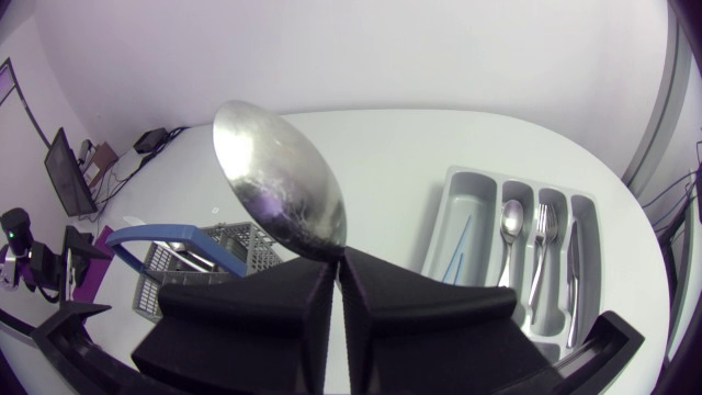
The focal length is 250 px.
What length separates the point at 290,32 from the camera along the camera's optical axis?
0.55 meters

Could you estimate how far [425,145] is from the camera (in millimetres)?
505

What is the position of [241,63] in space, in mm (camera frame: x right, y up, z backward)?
(-301, 370, -650)

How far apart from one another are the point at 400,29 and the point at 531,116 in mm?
414

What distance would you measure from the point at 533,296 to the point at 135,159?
1.53 m

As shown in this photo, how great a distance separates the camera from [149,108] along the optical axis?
0.93 meters

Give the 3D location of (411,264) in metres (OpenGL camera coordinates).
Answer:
(0.104, -0.117, -0.341)

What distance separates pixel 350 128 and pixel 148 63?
0.91 metres

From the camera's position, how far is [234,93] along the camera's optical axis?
0.75 m

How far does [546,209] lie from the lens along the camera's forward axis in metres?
0.31

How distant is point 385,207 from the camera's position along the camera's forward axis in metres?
0.42

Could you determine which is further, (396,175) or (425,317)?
(396,175)

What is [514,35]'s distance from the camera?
38.1cm

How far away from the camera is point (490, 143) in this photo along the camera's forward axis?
1.513 ft

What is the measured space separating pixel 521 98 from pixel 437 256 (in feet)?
1.58

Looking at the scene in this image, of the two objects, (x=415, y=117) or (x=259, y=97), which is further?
(x=259, y=97)

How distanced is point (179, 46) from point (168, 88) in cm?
24.1

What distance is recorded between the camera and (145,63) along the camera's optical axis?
0.71 meters

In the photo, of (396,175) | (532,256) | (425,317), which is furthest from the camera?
(396,175)

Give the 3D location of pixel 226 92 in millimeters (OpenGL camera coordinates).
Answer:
(-394, 318, -753)

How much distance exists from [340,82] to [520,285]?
0.61 meters

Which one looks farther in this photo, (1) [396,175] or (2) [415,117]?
(2) [415,117]

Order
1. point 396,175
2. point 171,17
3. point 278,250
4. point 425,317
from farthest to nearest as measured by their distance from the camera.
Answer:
point 171,17, point 396,175, point 278,250, point 425,317
